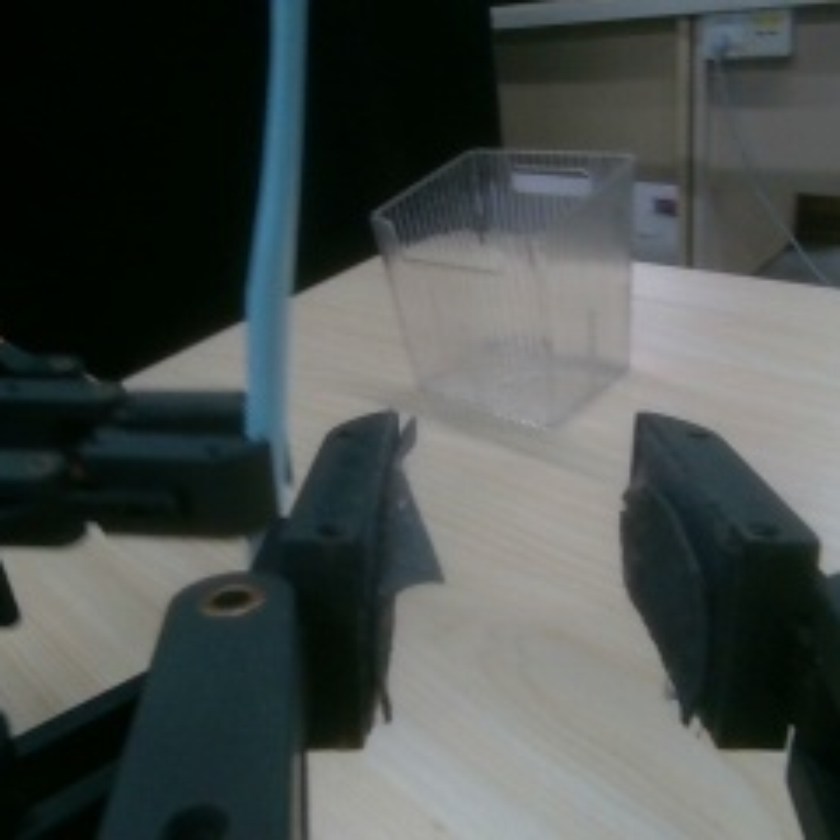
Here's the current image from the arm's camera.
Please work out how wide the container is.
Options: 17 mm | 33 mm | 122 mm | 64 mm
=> 122 mm
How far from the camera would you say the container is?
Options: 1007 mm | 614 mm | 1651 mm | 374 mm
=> 374 mm
